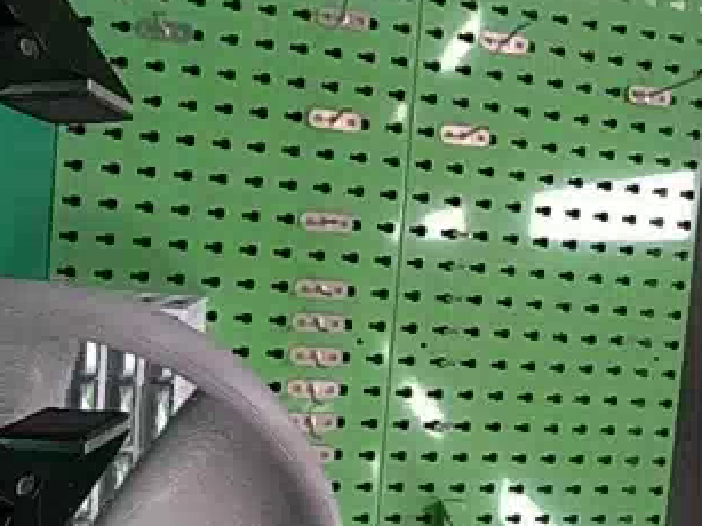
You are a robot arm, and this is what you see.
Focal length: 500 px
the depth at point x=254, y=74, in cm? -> Roughly 69.5 cm
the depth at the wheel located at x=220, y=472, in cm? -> Roughly 19.2 cm
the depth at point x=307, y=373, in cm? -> Roughly 72.5 cm
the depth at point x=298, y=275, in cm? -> Roughly 71.8 cm
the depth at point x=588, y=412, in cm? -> Roughly 78.6 cm
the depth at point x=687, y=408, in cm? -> Roughly 88.1 cm
